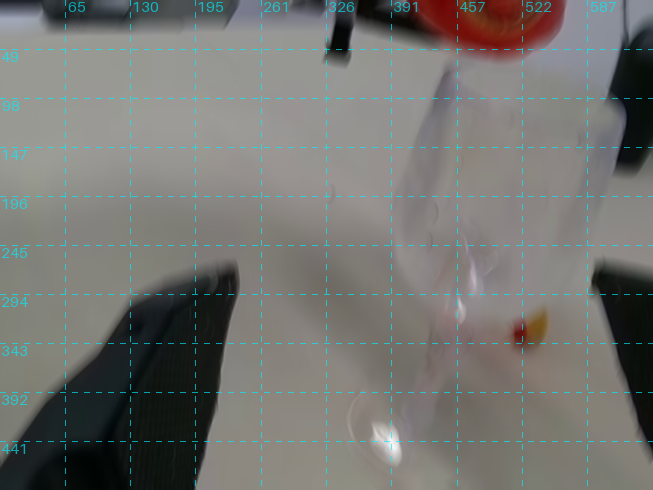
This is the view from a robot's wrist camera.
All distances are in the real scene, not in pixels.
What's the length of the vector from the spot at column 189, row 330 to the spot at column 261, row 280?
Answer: approximately 25.2 cm
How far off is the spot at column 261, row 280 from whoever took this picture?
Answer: approximately 33.4 cm
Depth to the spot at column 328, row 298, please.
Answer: approximately 32.7 cm
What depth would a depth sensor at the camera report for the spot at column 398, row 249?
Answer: approximately 19.8 cm
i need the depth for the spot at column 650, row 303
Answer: approximately 8.2 cm
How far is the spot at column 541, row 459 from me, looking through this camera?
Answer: approximately 25.8 cm
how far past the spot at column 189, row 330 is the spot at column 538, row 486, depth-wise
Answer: approximately 16.5 cm
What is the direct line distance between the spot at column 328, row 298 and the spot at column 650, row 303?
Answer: approximately 25.1 cm
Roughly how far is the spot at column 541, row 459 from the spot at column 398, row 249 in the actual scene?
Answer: approximately 14.4 cm
